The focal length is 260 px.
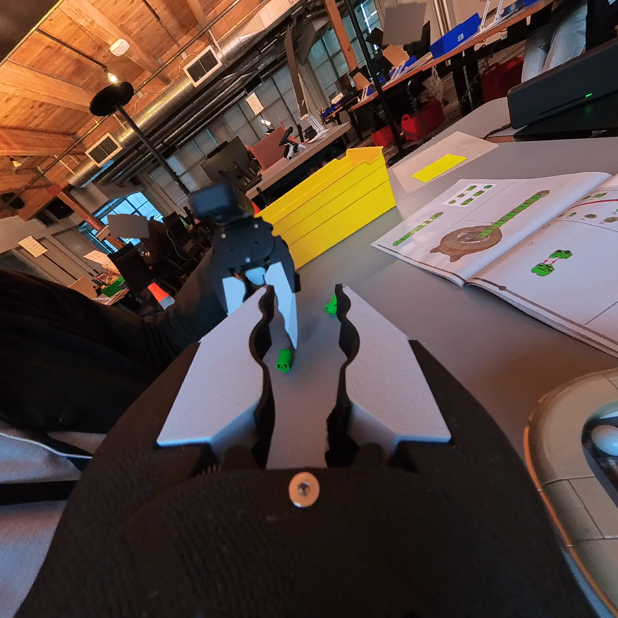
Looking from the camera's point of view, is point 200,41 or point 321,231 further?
point 200,41

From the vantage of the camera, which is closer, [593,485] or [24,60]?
[593,485]

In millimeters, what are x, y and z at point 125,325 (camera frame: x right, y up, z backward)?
(-265, -24, -374)

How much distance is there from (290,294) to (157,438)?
241mm

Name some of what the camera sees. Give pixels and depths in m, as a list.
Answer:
- tan-rimmed round Lego model (562, 468): 0.095 m
- yellow bin (334, 207): 0.456 m
- cylinder (284, 360): 0.302 m
- yellow sheet (438, 167): 0.503 m
- open instruction booklet (501, 240): 0.262 m

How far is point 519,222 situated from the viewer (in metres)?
0.267

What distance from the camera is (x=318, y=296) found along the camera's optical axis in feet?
1.297

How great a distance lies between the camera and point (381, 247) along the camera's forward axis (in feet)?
1.310

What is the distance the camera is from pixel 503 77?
2.443m

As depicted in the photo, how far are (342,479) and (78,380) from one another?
326 mm

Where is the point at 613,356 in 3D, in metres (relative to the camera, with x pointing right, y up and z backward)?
(0.181, -0.028, -0.154)

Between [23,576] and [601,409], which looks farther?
[23,576]

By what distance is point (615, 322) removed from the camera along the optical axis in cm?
16.3

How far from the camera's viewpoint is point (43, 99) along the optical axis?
11.741 ft

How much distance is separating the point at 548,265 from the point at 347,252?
0.926 feet

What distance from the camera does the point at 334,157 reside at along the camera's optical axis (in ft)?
5.594

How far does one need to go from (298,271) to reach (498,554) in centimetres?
47.9

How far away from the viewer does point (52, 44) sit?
3236mm
